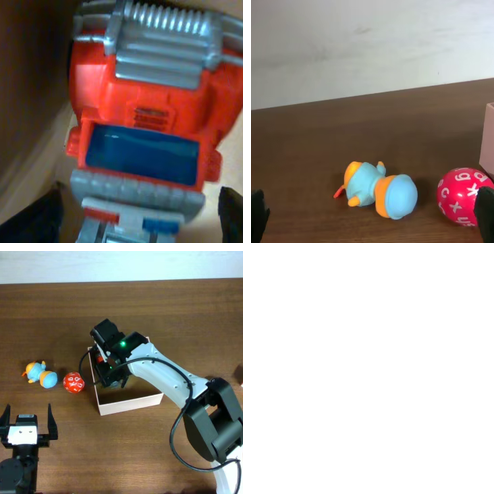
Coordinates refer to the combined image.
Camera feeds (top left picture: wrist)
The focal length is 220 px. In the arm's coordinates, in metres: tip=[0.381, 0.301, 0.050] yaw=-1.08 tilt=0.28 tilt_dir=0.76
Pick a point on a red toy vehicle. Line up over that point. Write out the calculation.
Red toy vehicle: at (157, 121)
Where the gripper would land: (134, 201)
Offset right in the picture ≈ 0.009 m
Offset up in the picture ≈ 0.038 m
Picture right, in the arm's axes = (cos(yaw), sin(yaw)) = (cos(-1.08), sin(-1.08)) = (0.471, -0.882)
Picture up, in the arm's axes = (-sin(yaw), cos(yaw)) = (0.882, 0.471)
Move = offset right × picture right + offset up × picture up = 0.009 × (0.471, -0.882) + 0.038 × (0.882, 0.471) = (0.038, 0.010) m
Target = tip + move = (0.381, 0.301) + (0.038, 0.010) = (0.419, 0.311) m
Length of the move = √(0.038² + 0.010²) = 0.039 m
Lined up before the move (within 0.02 m)? 0.039 ≥ 0.02, so no
